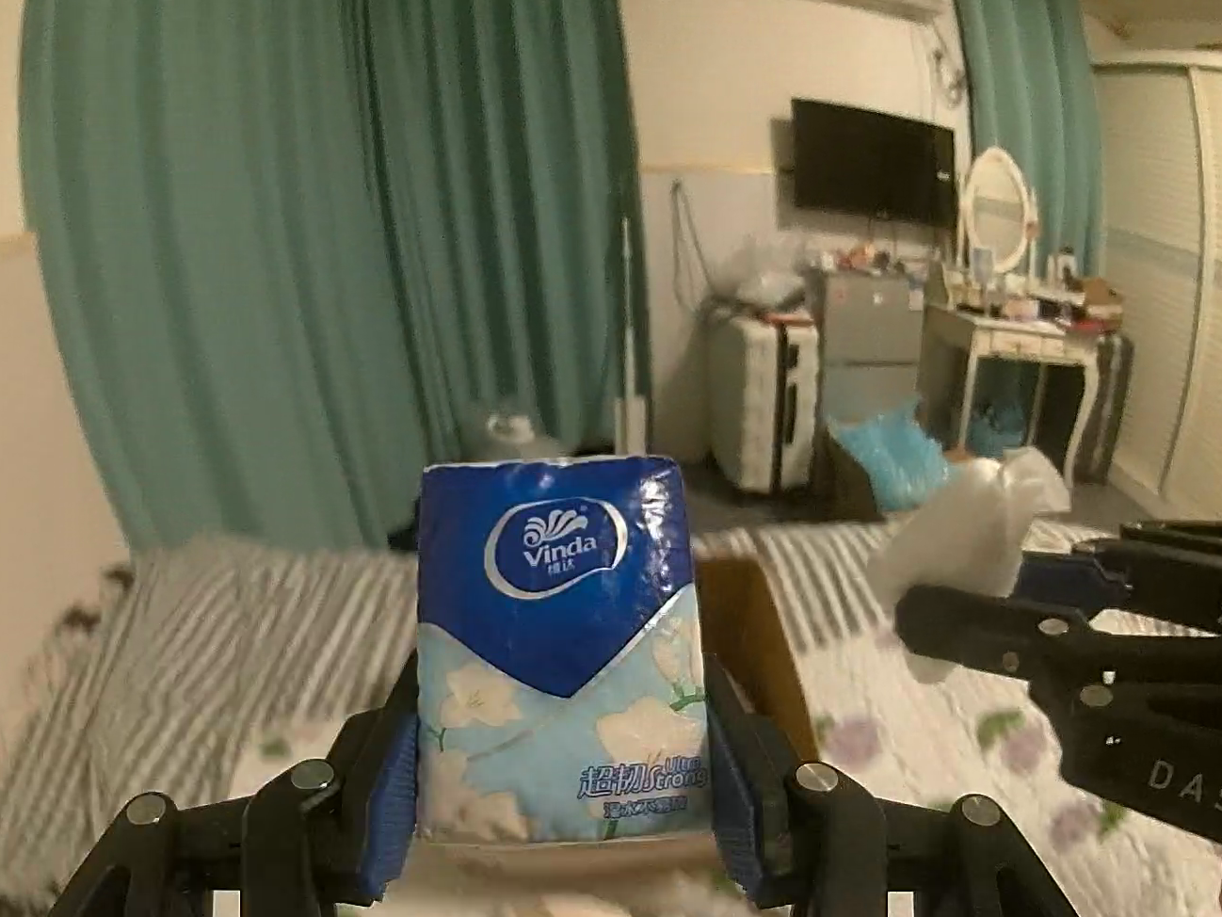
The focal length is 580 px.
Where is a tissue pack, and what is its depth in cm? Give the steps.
Location: (556, 649)
Endpoints: (419, 656), (700, 649)
Size in the image = sqrt((700 - 419)^2 + (656 - 649)^2) = 281 px
True size: about 4.6 cm
Depth = focal length * true size / size in the image = 580 * 4.6 / 281 = 9.5 cm
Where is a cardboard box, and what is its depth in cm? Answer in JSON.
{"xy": [744, 638], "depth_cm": 39.5}
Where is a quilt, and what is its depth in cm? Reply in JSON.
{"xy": [952, 746], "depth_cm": 31.9}
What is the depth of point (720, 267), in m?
1.876
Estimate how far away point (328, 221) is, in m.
1.371
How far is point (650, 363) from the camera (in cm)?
206.1
